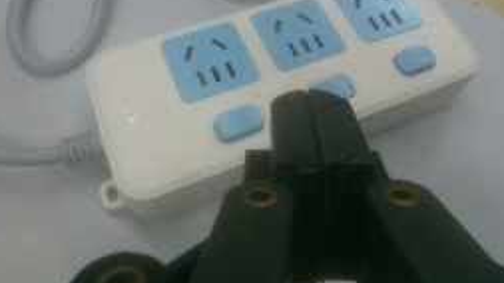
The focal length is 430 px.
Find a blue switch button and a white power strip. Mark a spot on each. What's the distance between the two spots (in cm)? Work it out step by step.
Blue switch button: at (238, 122), depth ≈ 16.7 cm
White power strip: at (361, 40), depth ≈ 19.6 cm
Offset in the image plane ≈ 6.4 cm
Depth offset = 19.6 - 16.7 = 2.9 cm
Straight-line distance = √(offset in the image plane² + depth offset²) = √(6.4² + 2.9²) = 7.0 cm
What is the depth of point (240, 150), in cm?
16.5
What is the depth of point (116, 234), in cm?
17.4
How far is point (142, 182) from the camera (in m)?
0.155
